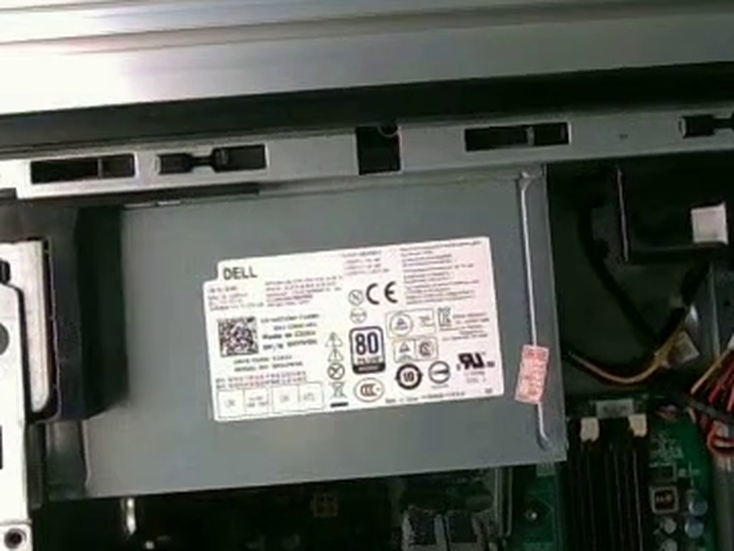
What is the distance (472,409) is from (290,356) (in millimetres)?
50

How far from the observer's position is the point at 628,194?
0.711 feet

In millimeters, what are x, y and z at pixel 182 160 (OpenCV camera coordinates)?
(-47, -30, 207)

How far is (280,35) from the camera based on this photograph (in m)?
0.375

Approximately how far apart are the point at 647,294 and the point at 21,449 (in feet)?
0.885

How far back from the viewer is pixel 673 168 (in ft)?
0.713

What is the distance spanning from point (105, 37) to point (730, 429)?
1.098 ft

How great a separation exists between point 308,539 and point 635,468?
145mm

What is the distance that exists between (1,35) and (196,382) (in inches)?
9.79

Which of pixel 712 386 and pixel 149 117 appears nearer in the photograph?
pixel 149 117

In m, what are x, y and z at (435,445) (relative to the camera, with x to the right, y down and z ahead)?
(0.018, 0.045, 0.217)

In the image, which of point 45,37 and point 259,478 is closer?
point 259,478

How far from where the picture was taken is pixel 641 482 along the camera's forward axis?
0.352 meters

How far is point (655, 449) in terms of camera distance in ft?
1.163

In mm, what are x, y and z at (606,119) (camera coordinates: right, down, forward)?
(62, -40, 205)

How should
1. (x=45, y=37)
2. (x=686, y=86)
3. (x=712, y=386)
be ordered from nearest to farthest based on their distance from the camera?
(x=686, y=86) → (x=712, y=386) → (x=45, y=37)

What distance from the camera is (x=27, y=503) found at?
204 mm

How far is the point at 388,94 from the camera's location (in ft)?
0.673

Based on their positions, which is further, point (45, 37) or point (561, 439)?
point (45, 37)

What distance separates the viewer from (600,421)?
352 millimetres

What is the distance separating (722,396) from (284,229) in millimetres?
201

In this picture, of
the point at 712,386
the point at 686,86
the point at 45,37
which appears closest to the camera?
the point at 686,86

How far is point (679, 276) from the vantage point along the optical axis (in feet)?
1.195
